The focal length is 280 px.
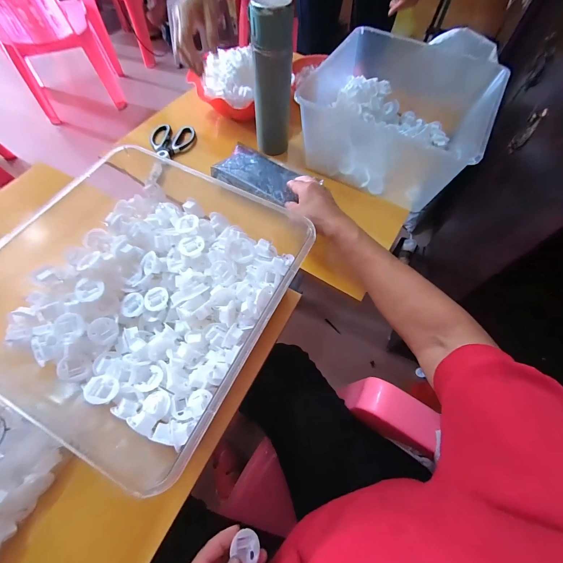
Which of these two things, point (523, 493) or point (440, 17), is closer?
point (523, 493)

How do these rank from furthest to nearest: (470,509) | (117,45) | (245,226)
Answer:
1. (117,45)
2. (245,226)
3. (470,509)

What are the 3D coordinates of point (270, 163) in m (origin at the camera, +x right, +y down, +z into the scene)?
(-0.020, -0.226, 0.534)

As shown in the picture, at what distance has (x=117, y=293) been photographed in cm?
37.5

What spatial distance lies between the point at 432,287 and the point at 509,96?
1.006 m

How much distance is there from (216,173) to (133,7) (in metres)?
1.671

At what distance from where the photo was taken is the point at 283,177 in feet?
1.681

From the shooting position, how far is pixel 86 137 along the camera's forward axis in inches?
57.51

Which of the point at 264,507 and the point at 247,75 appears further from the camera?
the point at 247,75

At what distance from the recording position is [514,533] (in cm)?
16.5

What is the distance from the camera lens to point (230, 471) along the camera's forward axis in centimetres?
68.4

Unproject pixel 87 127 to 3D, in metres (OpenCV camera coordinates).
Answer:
(-1.003, -0.799, 1.439)

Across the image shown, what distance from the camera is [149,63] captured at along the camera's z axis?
63.84 inches

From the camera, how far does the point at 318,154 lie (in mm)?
531

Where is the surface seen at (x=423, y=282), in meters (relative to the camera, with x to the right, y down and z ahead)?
(0.167, 0.001, 0.326)

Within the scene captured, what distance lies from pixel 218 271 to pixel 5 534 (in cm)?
35.0

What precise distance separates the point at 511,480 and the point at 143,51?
7.220 feet

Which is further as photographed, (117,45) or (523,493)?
(117,45)

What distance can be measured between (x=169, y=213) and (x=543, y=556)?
0.462 metres

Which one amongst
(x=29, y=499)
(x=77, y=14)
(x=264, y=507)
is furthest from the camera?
(x=77, y=14)

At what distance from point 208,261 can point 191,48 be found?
36.5 centimetres

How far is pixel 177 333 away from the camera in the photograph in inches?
14.30

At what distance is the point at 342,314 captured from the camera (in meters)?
0.929
